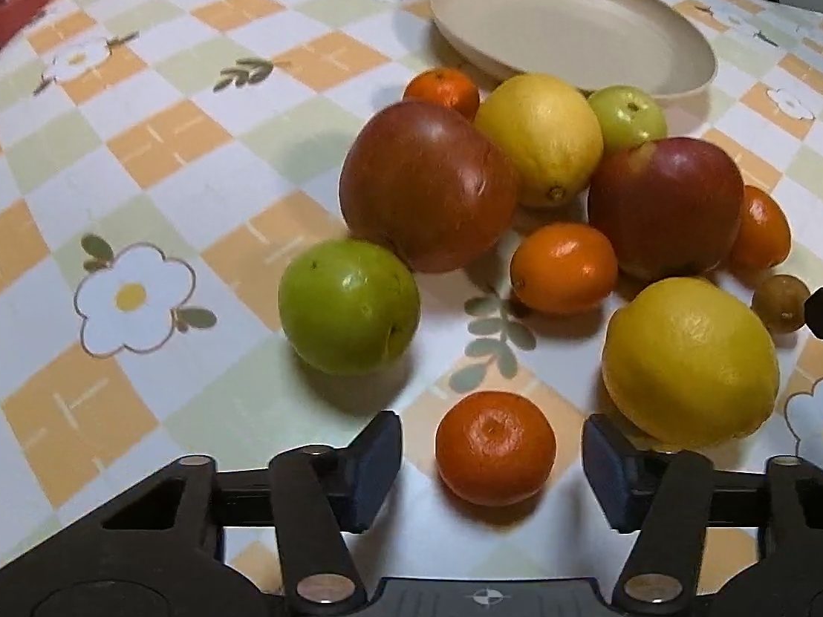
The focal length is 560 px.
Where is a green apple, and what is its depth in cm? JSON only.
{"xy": [349, 303], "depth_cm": 16.4}
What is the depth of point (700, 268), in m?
0.22
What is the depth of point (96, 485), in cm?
15.0
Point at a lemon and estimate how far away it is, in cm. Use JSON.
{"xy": [691, 370], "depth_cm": 16.1}
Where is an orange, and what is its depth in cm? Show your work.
Pixel: (493, 443)
Opposite edges: (435, 449), (555, 449)
Size in the image = 555 − 435 = 120 px
Physical size ≈ 3.5 cm
Distance = focal length × physical size ÷ size in the image = 560 × 3.5 ÷ 120 = 16.3 cm
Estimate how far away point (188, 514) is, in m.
0.07
